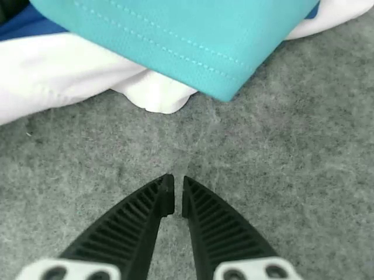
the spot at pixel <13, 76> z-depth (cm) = 9.3
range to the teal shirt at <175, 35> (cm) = 9.0
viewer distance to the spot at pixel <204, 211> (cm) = 10.3
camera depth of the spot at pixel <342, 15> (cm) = 12.9
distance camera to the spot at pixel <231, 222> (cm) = 9.4
